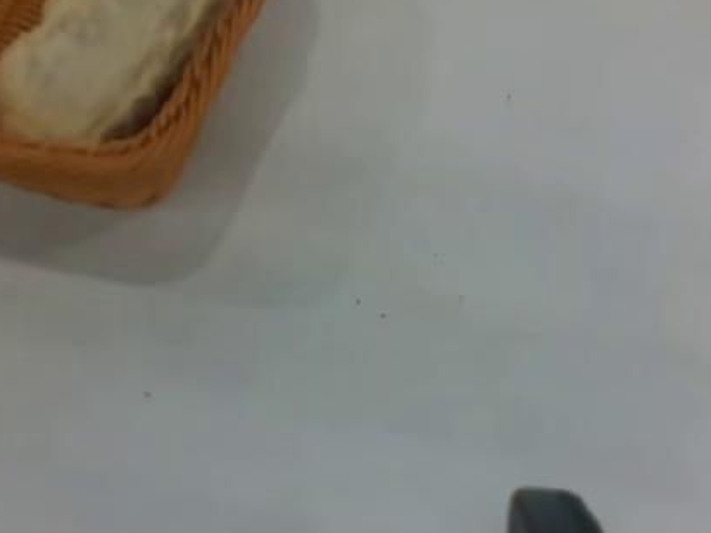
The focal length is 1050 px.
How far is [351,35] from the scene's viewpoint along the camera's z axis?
552 mm

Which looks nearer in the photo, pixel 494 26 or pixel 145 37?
pixel 145 37

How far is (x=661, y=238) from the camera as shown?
497mm

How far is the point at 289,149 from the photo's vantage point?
51.6 centimetres

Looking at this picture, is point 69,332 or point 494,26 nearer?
point 69,332

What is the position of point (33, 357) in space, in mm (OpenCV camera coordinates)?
(-143, 41, 457)

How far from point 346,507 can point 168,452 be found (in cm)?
7.9

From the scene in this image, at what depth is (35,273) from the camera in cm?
47.8

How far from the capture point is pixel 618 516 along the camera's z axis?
0.433 metres

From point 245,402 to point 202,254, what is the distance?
7.8 centimetres

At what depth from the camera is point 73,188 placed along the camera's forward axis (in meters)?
0.441

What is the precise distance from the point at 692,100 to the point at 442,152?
127 millimetres

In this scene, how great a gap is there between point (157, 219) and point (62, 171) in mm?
93

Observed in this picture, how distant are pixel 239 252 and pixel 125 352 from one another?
0.233ft

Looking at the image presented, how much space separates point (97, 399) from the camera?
0.449 m

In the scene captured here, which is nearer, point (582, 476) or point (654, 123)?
point (582, 476)

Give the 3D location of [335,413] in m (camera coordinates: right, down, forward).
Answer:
(-0.008, 0.063, 0.450)

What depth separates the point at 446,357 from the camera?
464mm

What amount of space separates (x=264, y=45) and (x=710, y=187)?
0.229 metres

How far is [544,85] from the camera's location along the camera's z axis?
1.769ft

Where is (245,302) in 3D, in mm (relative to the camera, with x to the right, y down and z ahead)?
(-50, 16, 474)
